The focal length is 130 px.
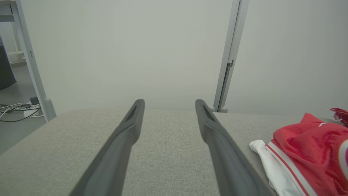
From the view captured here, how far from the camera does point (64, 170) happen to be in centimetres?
23.0

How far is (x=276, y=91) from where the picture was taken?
705 mm

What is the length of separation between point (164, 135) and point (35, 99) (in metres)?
1.464

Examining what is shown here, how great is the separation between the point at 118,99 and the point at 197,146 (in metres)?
0.585

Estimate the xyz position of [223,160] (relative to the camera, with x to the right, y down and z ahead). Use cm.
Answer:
(2.4, 3.1, 6.2)

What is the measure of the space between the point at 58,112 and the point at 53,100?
82mm

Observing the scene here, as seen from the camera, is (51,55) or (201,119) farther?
(51,55)

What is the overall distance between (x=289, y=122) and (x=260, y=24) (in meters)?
0.440

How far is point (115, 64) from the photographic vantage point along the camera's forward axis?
0.669m

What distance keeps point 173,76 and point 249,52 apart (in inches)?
15.29

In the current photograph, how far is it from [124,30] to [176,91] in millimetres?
383

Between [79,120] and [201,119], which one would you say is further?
[79,120]

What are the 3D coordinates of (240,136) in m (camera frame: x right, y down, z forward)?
(0.168, 0.103, 0.327)

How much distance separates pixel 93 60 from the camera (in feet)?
2.170

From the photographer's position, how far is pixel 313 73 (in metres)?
0.658

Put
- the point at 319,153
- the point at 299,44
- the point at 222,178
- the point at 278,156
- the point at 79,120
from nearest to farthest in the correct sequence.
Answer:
1. the point at 222,178
2. the point at 319,153
3. the point at 278,156
4. the point at 79,120
5. the point at 299,44

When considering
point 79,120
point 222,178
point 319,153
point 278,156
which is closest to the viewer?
point 222,178

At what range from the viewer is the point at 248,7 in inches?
21.89

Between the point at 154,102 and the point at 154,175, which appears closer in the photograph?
the point at 154,175

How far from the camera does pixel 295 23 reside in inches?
22.44

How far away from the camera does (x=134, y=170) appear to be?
237 mm

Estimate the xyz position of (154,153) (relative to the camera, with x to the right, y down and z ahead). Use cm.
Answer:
(-3.8, 11.9, 27.2)

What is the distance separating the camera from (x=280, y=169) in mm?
220
